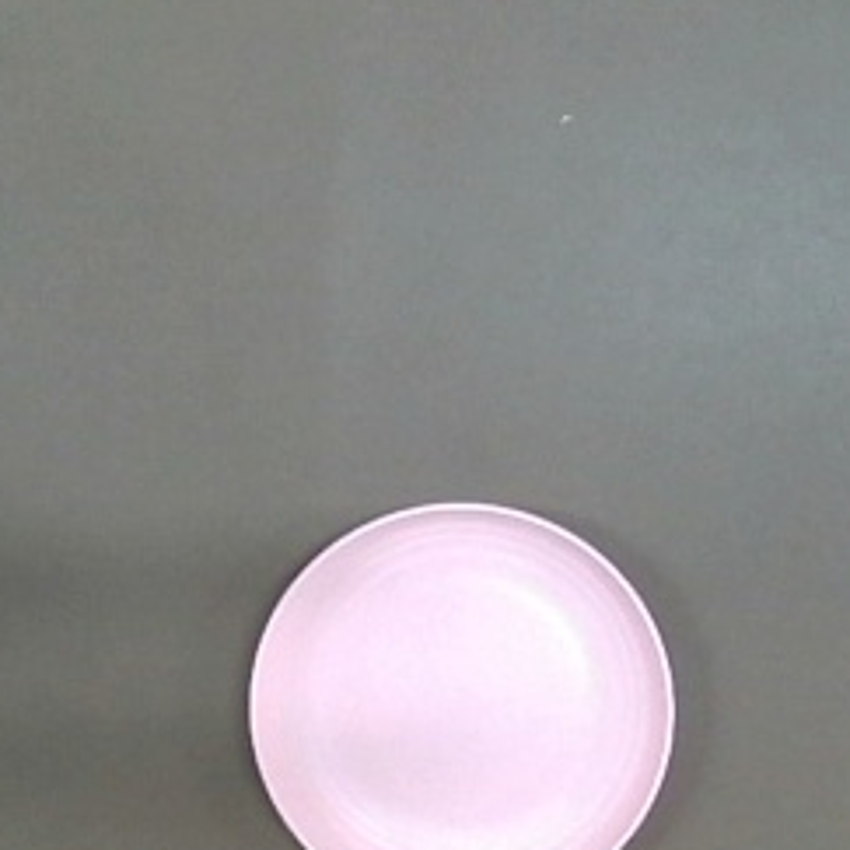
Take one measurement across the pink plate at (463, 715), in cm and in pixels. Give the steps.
Real size ~ 19.8 cm
Edge pixels: (250, 711), (673, 711)
Size in the image = 673 - 250 = 423 px
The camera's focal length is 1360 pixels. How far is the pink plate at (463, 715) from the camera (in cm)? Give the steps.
Depth = focal length * real size / size in the image = 1360 * 19.8 / 423 = 63.7 cm
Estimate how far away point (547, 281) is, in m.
0.62
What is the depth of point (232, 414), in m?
0.64
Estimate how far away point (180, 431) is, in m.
0.64
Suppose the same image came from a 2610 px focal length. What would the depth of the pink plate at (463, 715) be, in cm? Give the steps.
Depth = focal length * real size / size in the image = 2610 * 19.8 / 423 = 122.2 cm
